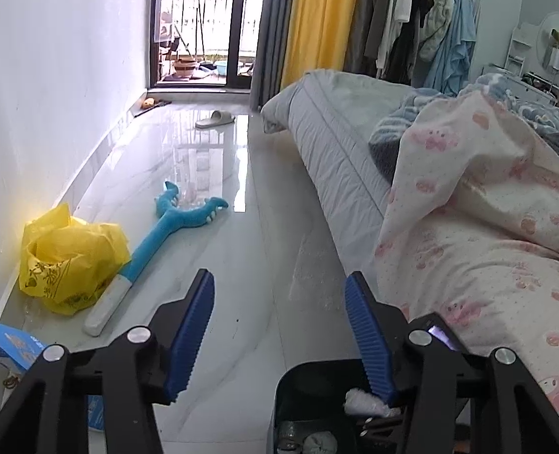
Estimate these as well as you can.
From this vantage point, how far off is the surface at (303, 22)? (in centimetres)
157.4 centimetres
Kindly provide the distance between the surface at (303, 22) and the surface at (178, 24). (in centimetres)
158.4 centimetres
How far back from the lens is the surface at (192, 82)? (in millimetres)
2134 millimetres
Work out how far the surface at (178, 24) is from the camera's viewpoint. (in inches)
94.9 inches
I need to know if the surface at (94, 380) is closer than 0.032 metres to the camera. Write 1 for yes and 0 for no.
0
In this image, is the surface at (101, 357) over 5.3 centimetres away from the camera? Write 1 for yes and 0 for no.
1
